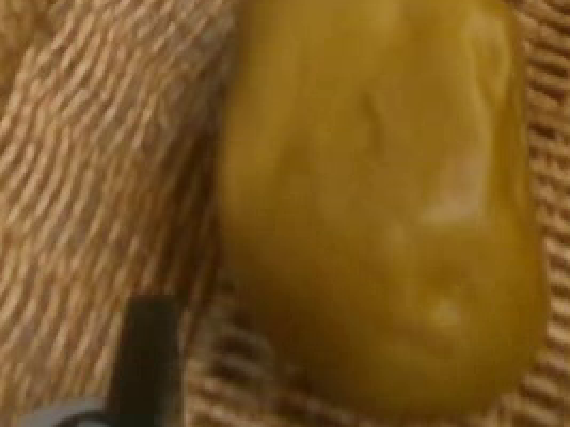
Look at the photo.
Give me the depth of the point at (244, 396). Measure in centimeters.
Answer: 25.2 centimeters
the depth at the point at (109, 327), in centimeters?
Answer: 25.1 centimeters
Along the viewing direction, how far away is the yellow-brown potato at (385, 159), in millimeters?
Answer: 214 millimeters
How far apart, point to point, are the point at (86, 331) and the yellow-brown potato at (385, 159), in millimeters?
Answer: 72 millimeters
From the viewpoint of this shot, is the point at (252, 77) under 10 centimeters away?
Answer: no
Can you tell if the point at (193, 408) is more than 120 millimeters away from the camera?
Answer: yes
